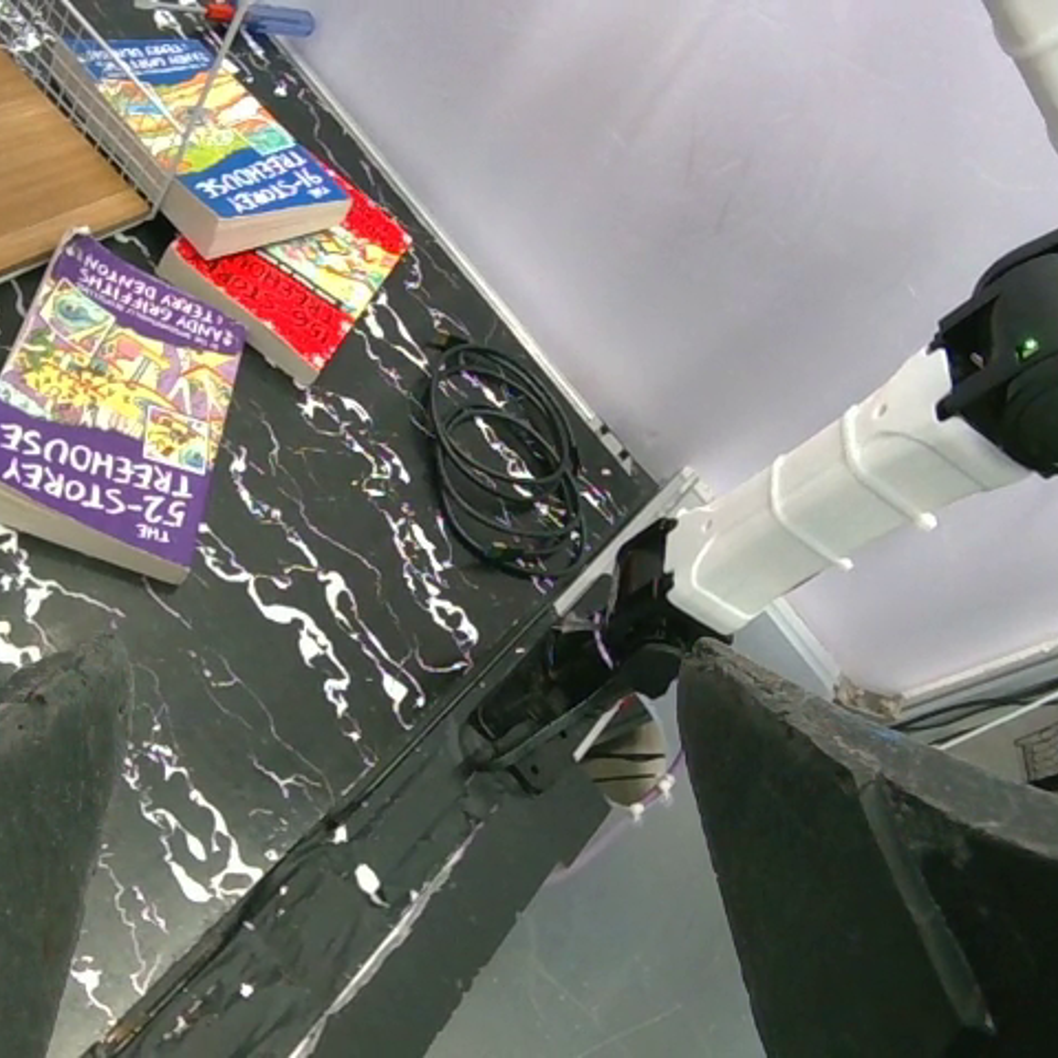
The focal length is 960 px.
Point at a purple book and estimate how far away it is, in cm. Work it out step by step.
Position in the image: (106, 408)
Endpoints: (4, 363), (216, 452)
Apparent size = √((216 - 4)² + (452 - 363)²) = 230 px
Actual size ≈ 12.8 cm
Distance = focal length · actual size / apparent size = 960 · 12.8 / 230 = 53.4 cm
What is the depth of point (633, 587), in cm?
59.4
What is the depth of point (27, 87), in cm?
65.1
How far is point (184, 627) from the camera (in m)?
0.545
